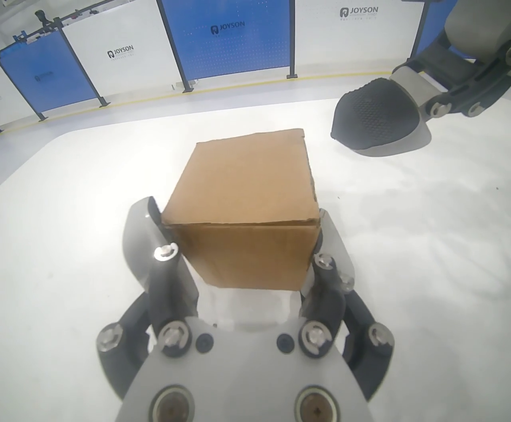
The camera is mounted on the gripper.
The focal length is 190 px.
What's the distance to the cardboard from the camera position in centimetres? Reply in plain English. The camera is separated from the cardboard by 9.4 cm.
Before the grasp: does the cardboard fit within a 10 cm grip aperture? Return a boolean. True
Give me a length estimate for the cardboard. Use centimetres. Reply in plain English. In real life, the cardboard is about 10.9 cm long.
